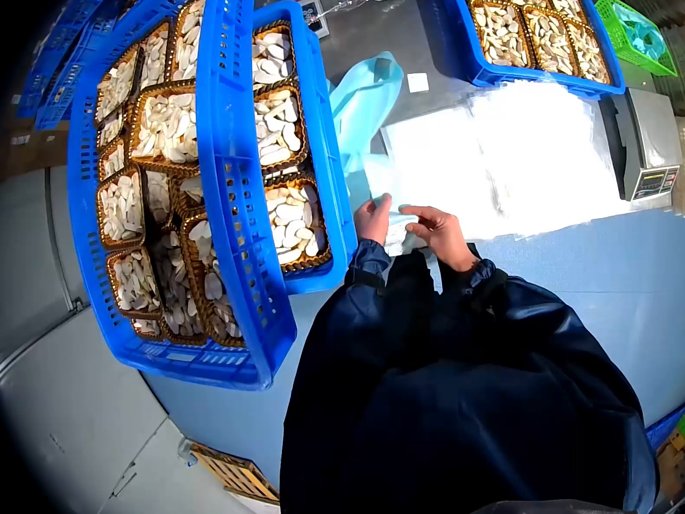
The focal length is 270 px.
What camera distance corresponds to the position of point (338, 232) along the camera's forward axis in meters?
0.30

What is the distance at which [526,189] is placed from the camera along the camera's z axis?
0.44m

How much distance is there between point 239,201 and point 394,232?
0.29 meters

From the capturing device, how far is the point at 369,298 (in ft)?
1.25

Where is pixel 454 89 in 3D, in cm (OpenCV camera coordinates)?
(22.3, -35.7, 44.5)

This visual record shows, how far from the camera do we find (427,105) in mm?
475

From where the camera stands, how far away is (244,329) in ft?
0.78

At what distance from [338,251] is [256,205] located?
0.365ft

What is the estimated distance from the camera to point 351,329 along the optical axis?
0.34 metres

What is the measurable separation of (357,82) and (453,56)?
22.1 centimetres

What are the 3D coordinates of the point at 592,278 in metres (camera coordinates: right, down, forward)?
(1.495, 0.138, 1.086)

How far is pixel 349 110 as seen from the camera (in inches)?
19.70

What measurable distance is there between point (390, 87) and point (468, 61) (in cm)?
18.9

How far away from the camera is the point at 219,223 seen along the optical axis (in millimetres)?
214

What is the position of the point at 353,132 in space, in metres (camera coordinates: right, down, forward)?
(0.016, -0.256, 0.508)

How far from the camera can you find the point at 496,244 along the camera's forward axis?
1195 millimetres

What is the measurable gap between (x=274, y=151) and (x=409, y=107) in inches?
13.18

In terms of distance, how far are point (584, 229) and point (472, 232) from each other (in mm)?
1109
